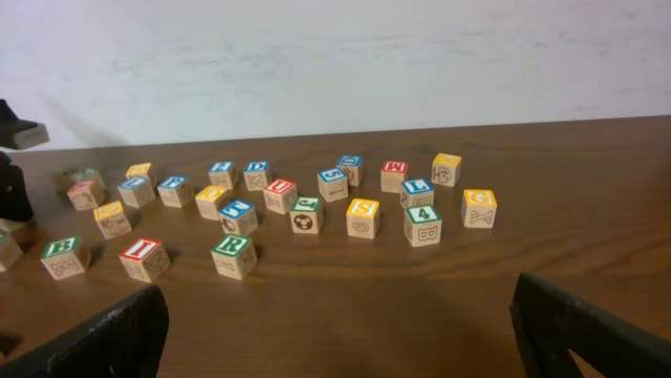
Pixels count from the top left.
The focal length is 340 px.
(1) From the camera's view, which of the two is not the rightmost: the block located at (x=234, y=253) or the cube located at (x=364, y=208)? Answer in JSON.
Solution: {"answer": "the block"}
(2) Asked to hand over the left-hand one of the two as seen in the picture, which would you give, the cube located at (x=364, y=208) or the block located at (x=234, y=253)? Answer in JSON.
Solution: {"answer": "the block"}
